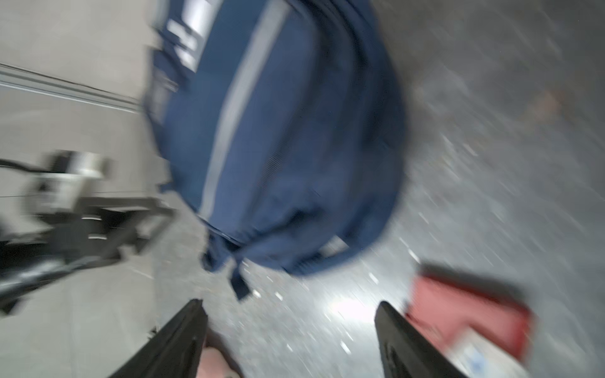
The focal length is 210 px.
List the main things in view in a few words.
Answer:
Blue fabric bag, red object, dark metal equipment, gripper fingers, floor
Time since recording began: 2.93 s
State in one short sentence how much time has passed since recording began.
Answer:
2.93 s have passed since recording began.
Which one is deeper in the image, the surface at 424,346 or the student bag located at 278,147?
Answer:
the student bag located at 278,147
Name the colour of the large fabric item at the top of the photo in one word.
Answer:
Blue
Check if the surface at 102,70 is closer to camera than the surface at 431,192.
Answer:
no
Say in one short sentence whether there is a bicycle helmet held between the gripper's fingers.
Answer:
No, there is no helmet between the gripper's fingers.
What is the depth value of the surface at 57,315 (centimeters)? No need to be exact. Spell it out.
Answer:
fifty-six centimetres
